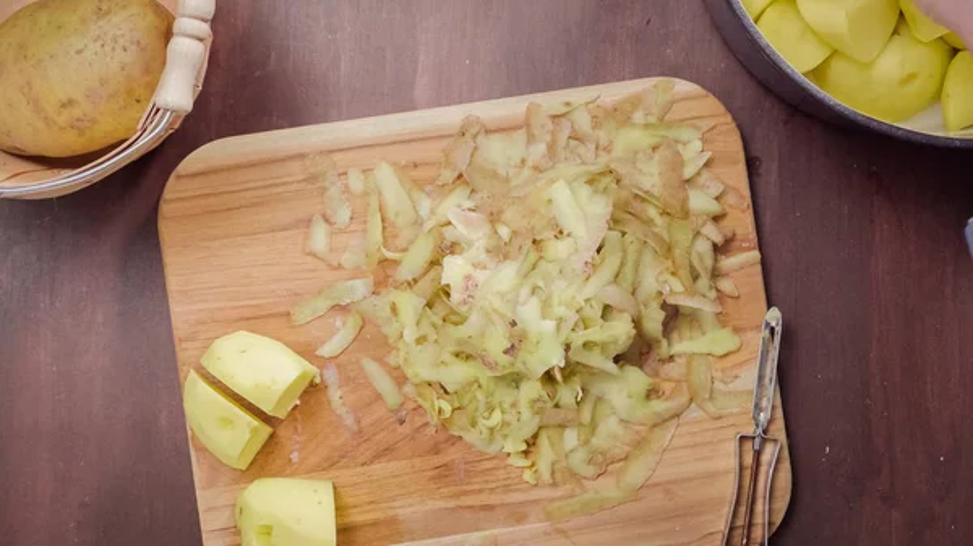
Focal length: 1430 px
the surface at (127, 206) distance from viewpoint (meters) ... 0.814
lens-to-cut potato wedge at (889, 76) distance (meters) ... 0.731
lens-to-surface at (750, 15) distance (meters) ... 0.737
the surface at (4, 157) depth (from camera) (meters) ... 0.760
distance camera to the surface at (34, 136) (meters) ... 0.737
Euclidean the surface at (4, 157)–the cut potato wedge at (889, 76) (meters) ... 0.464
